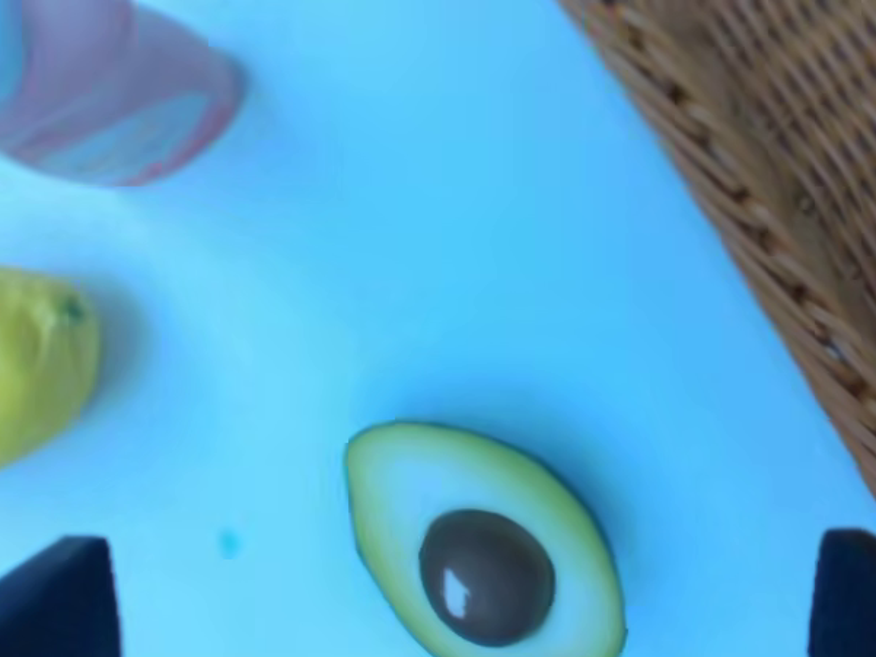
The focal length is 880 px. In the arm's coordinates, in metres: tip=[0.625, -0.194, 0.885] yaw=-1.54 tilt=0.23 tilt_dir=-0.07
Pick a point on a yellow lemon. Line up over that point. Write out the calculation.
Yellow lemon: at (38, 331)
Where the gripper would land: (443, 372)
Offset right in the image ≈ -0.108 m
Offset up in the image ≈ 0.018 m
Image right, in the arm's axes = (cos(yaw), sin(yaw)) = (cos(-1.54), sin(-1.54)) = (0.031, -1.000)
Image up, in the arm's axes = (-sin(yaw), cos(yaw)) = (1.000, 0.031)
Move = offset right * image right + offset up * image up = -0.108 * (0.031, -1.000) + 0.018 * (1.000, 0.031) = (0.015, 0.109) m
New position = tip + move = (0.625, -0.194) + (0.015, 0.109) = (0.640, -0.085) m
Length of the move = sqrt(0.015^2 + 0.109^2) = 0.110 m
Lined up already (within 0.02 m)? 0.110 >= 0.02, so no
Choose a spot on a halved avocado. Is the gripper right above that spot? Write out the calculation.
Halved avocado: at (489, 560)
Where the gripper would land: (443, 372)
Offset right in the image ≈ 0.011 m
Offset up in the image ≈ -0.041 m
Image right, in the arm's axes = (cos(yaw), sin(yaw)) = (cos(-1.54), sin(-1.54)) = (0.031, -1.000)
Image up, in the arm's axes = (-sin(yaw), cos(yaw)) = (1.000, 0.031)
Move = offset right * image right + offset up * image up = 0.011 * (0.031, -1.000) + (-0.041) * (1.000, 0.031) = (-0.041, -0.012) m
New position = tip + move = (0.625, -0.194) + (-0.041, -0.012) = (0.584, -0.206) m
Length of the move = sqrt((-0.041)^2 + (-0.012)^2) = 0.043 m
Lined up (within 0.02 m)? 0.043 >= 0.02, so no
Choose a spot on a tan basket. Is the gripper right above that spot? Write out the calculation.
Tan basket: at (773, 101)
Where the gripper would land: (443, 372)
Offset right in the image ≈ 0.090 m
Offset up in the image ≈ 0.078 m
Image right, in the arm's axes = (cos(yaw), sin(yaw)) = (cos(-1.54), sin(-1.54)) = (0.031, -1.000)
Image up, in the arm's axes = (-sin(yaw), cos(yaw)) = (1.000, 0.031)
Move = offset right * image right + offset up * image up = 0.090 * (0.031, -1.000) + 0.078 * (1.000, 0.031) = (0.081, -0.088) m
New position = tip + move = (0.625, -0.194) + (0.081, -0.088) = (0.706, -0.282) m
Length of the move = sqrt(0.081^2 + (-0.088)^2) = 0.120 m
Lined up (within 0.02 m)? 0.120 >= 0.02, so no
